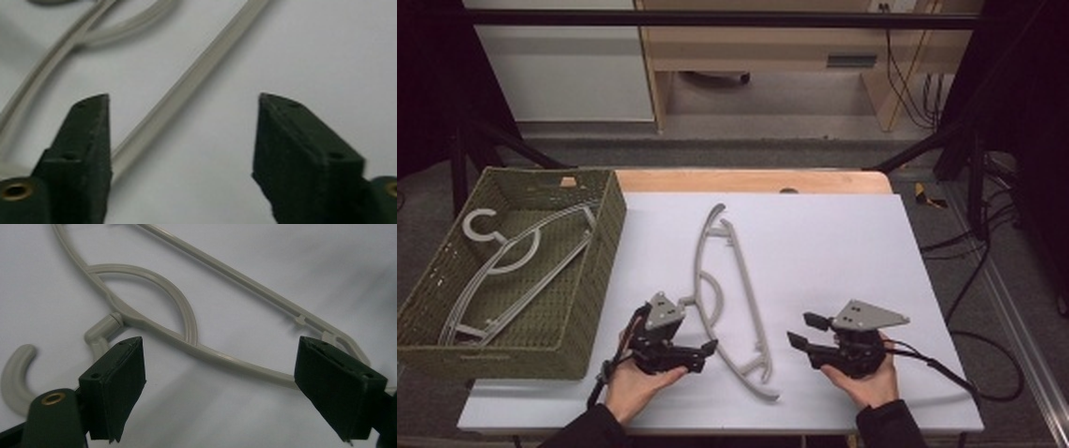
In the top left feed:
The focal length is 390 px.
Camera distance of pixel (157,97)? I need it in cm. 21.8 centimeters.
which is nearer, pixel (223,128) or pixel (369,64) Pixel (223,128).
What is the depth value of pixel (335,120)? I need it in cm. 20.9 centimeters.
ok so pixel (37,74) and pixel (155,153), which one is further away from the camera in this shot Pixel (37,74).
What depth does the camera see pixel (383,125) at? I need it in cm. 20.7 centimeters.
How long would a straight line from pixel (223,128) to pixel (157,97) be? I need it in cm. 4.2 centimeters.
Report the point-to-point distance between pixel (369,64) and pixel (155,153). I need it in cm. 13.5 centimeters.
